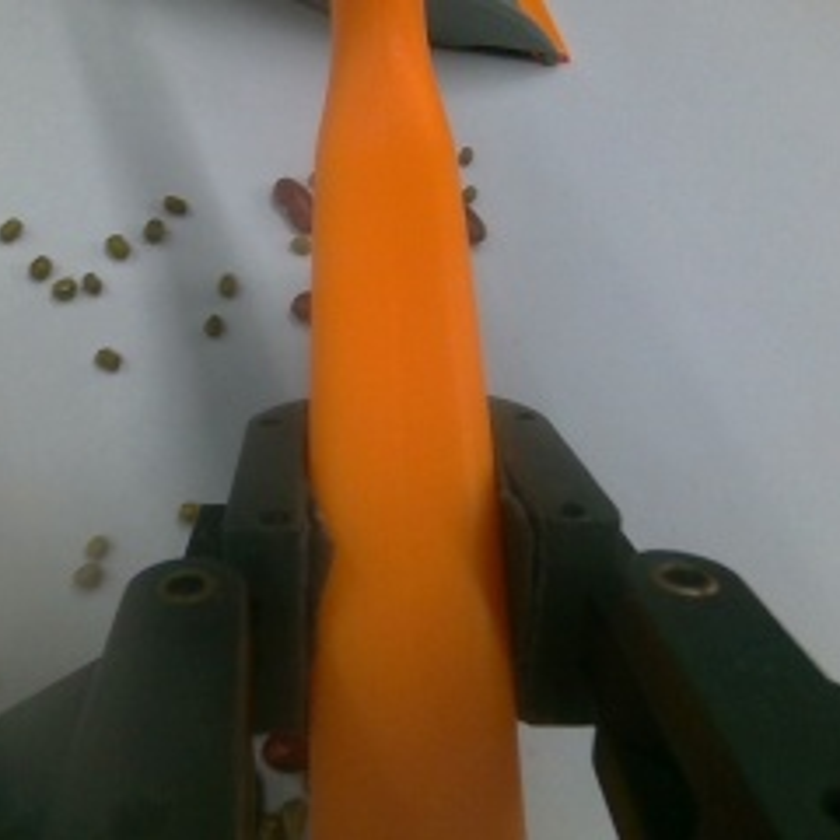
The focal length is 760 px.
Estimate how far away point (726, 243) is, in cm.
22.0
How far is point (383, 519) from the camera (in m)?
0.081
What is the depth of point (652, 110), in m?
0.242
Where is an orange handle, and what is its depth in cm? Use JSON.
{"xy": [414, 768], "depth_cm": 7.2}
